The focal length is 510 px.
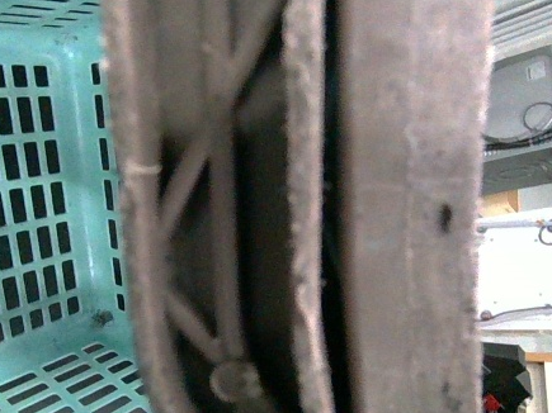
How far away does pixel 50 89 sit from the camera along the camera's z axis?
30.2 cm

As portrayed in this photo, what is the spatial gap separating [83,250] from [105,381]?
9.3 centimetres

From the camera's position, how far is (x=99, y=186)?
323mm

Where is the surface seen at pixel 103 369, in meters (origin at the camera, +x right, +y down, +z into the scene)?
(-0.107, 0.101, 0.302)

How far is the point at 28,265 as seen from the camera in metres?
0.306

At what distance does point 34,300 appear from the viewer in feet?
1.021

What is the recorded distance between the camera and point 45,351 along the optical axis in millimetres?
313

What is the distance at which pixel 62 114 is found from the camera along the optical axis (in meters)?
0.308

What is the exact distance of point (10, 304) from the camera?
300 mm

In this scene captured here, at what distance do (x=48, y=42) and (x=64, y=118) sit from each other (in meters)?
0.044

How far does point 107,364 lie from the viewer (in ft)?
1.011

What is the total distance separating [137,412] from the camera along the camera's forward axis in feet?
0.867

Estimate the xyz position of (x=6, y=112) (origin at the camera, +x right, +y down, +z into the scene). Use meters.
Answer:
(-0.153, -0.054, 0.284)

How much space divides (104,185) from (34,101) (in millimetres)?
63

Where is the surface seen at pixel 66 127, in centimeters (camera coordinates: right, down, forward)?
(-13.0, -4.9, 31.1)
